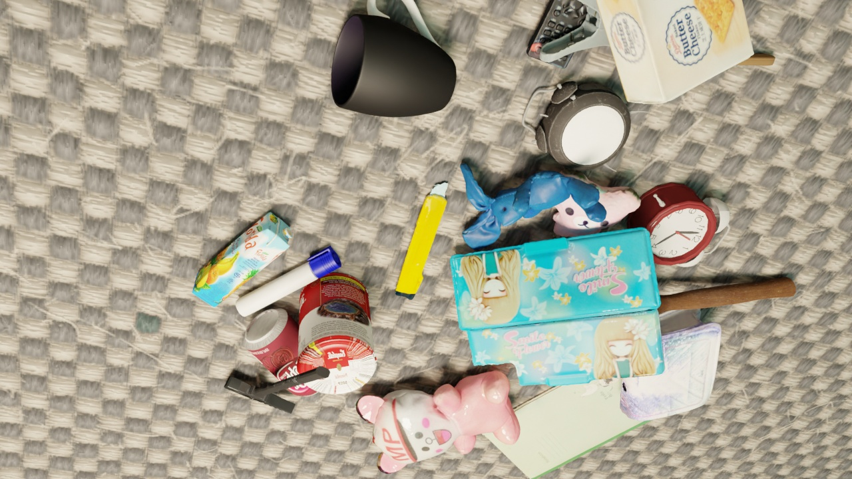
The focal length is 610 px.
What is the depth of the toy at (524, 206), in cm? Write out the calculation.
Opposite edges: (467, 198), (599, 194)
Physical span across the line of sight ≈ 14.4 cm
Span in the image = √((599 - 467)² + (198 - 194)²) = 132 px
Distance = focal length × physical span / span in the image = 610 × 14.4 / 132 = 66.5 cm
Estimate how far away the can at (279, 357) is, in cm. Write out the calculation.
Opposite edges: (248, 325), (316, 392)
Physical span across the line of sight ≈ 11.8 cm
Span in the image = √((316 - 248)² + (392 - 325)²) = 95 px
Distance = focal length × physical span / span in the image = 610 × 11.8 / 95 = 75.8 cm
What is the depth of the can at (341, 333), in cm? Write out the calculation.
Opposite edges: (336, 272), (336, 394)
Physical span across the line of sight ≈ 14.2 cm
Span in the image = 394 - 272 = 122 px
Distance = focal length × physical span / span in the image = 610 × 14.2 / 122 = 71.0 cm
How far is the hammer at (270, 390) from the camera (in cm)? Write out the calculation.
Opposite edges: (224, 384), (328, 376)
Physical span across the line of sight ≈ 11.6 cm
Span in the image = √((328 - 224)² + (384 - 376)²) = 104 px
Distance = focal length × physical span / span in the image = 610 × 11.6 / 104 = 68.0 cm
